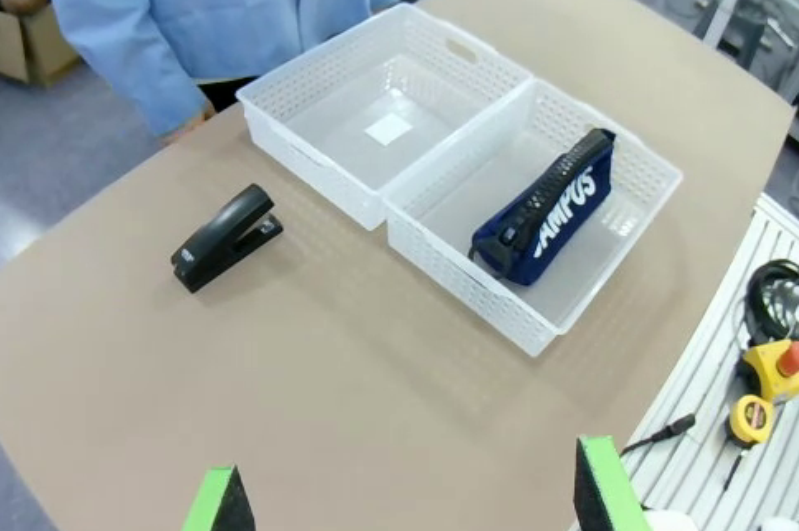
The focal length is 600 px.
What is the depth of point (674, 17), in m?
2.67
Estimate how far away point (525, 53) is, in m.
0.82
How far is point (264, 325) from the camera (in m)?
0.57
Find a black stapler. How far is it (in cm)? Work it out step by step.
Pixel: (243, 223)
Endpoints: (179, 277), (272, 203)
Apparent size = √((272 − 179)² + (277 − 203)²) = 119 px
Physical size ≈ 11.5 cm
Depth = focal length × physical size ÷ apparent size = 600 × 11.5 ÷ 119 = 58.0 cm
